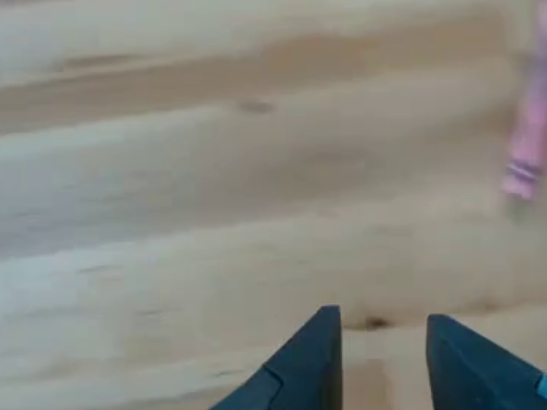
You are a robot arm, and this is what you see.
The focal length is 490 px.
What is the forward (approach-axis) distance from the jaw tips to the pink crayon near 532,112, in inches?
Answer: The fingertips would come level with the pink crayon near 532,112 after a forward move of 3.3 in.
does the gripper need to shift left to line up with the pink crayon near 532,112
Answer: no
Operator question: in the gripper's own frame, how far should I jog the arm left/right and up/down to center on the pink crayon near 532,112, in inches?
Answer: The alignment correction needed for the pink crayon near 532,112 in the tool frame is 2.2 in right and 1.6 in up.
